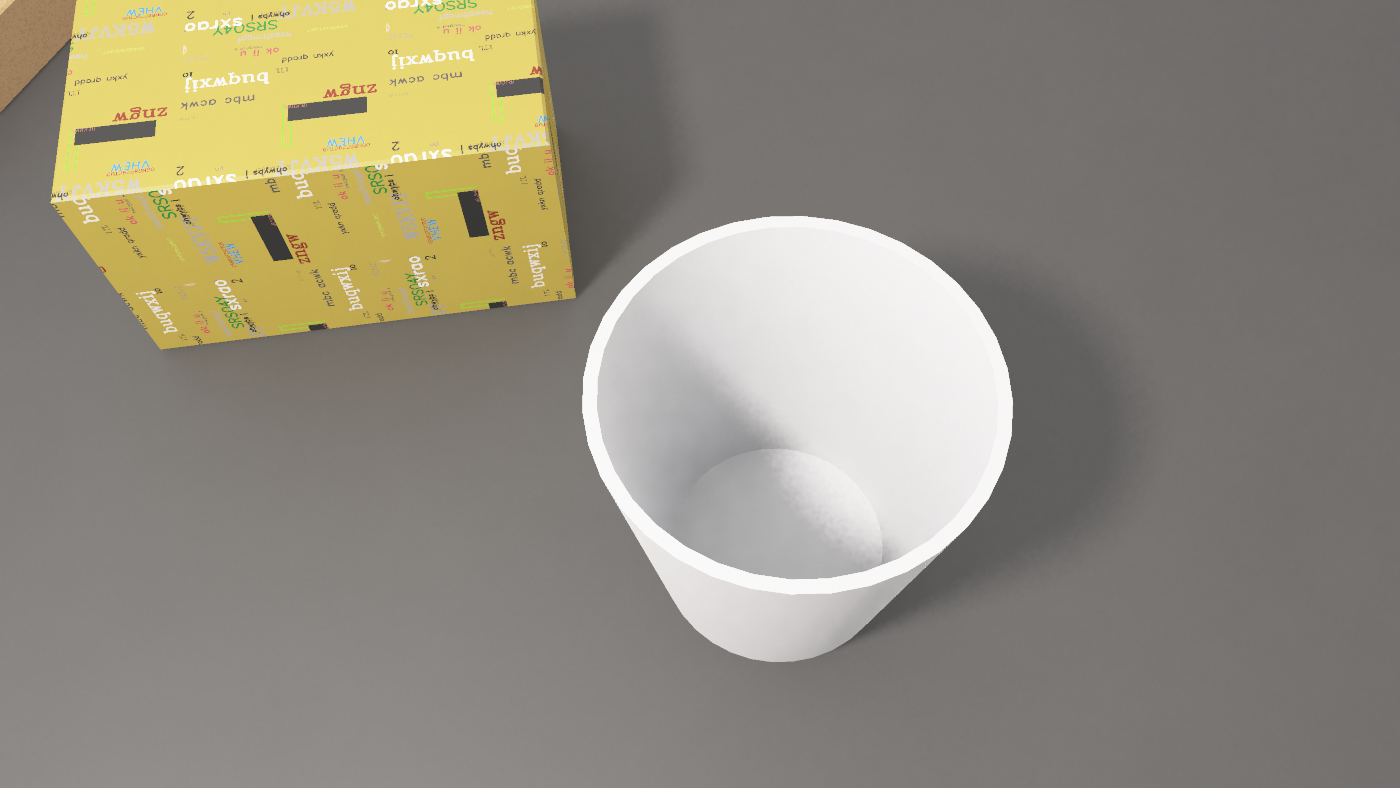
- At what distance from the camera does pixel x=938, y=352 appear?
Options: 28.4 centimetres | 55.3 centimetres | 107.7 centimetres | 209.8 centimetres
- 28.4 centimetres
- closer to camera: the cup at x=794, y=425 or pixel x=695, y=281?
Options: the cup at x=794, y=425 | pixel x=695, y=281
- pixel x=695, y=281
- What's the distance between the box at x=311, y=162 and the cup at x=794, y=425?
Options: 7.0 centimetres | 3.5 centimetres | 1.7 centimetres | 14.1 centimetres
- 14.1 centimetres
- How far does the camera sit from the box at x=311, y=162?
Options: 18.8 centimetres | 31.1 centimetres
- 31.1 centimetres
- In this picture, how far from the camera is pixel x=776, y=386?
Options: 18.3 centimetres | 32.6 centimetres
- 32.6 centimetres
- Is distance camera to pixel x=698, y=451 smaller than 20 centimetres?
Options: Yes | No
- No
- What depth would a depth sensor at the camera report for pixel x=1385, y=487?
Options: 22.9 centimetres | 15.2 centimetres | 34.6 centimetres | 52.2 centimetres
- 34.6 centimetres
